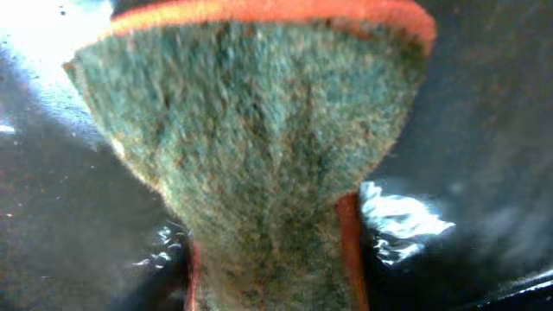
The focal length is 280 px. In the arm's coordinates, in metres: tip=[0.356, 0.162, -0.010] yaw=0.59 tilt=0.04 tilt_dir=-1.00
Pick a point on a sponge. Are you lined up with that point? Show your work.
Sponge: at (259, 146)
Spot straight below the gripper: (274, 255)
Offset right in the image ≈ -0.003 m
Offset up in the image ≈ 0.044 m
Image right, in the arm's axes = (cos(yaw), sin(yaw)) = (cos(0.59), sin(0.59)) = (0.831, 0.556)
Image up, in the arm's axes = (-sin(yaw), cos(yaw)) = (-0.556, 0.831)
Move = offset right × image right + offset up × image up = -0.003 × (0.831, 0.556) + 0.044 × (-0.556, 0.831) = (-0.027, 0.035) m
Target = tip + move = (0.356, 0.162) + (-0.027, 0.035) = (0.329, 0.197) m
Length of the move = √((-0.027)² + 0.035²) = 0.044 m
Lined up (within 0.02 m)? 0.044 ≥ 0.02, so no
